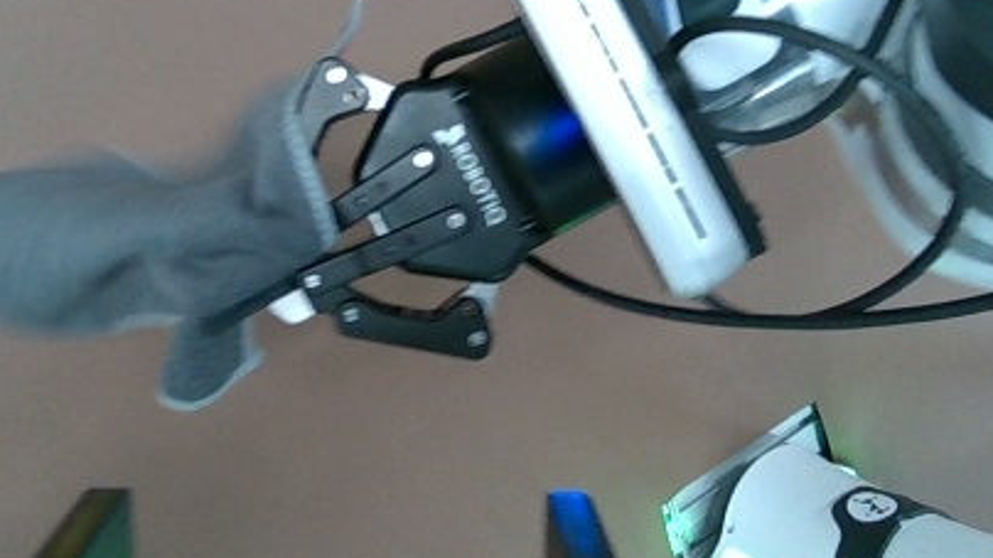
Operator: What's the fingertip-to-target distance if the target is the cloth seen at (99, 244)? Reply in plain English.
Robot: Something like 20.6 cm.
